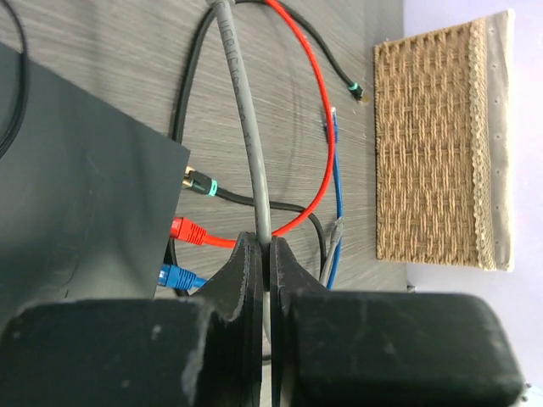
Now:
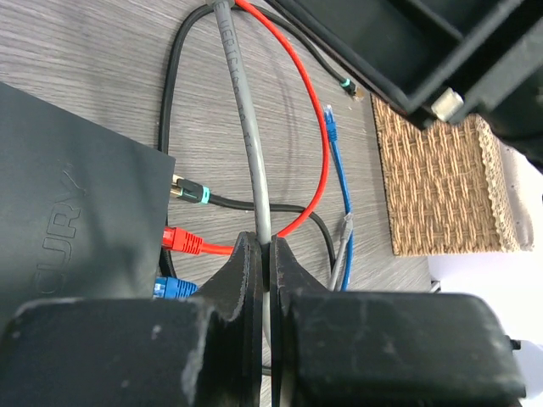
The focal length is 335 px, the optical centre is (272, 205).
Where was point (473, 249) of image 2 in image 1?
[452, 262]
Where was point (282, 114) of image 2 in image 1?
[290, 112]
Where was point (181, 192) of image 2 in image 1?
[191, 184]
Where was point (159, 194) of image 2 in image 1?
[171, 185]
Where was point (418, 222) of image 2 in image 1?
[404, 230]
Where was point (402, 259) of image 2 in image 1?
[384, 263]
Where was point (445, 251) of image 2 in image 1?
[426, 260]
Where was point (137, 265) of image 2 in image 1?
[146, 253]
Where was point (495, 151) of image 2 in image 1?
[486, 172]
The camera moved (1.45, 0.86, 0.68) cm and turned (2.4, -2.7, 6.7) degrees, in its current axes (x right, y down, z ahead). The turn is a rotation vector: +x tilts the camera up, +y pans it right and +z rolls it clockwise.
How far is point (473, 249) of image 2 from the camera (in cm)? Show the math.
Same point in image 1: (452, 262)
Lens distortion: small
With the camera's turn undone = (452, 262) rotated by (-2.4, 2.7, -6.7) degrees = (481, 255)
Parallax in x = 481 - 473 = 8 px, too small to triangulate
Depth by eye ≈ 45.3 cm
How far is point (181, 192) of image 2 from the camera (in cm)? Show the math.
Same point in image 1: (191, 184)
Lens distortion: small
With the camera's turn undone = (191, 184) rotated by (-2.4, 2.7, -6.7) degrees = (207, 207)
Parallax in x = 207 - 181 = 26 px
Pixels from centre = 207 - 272 = -65 px
Depth = (focal length · move right - pixels from centre · move ahead) / parallax = (335 · 1.45 - (-65) · 0.68) / 26 = (485.75 - (-44.2)) / 26 = 529.95 / 26 = 20.4 cm
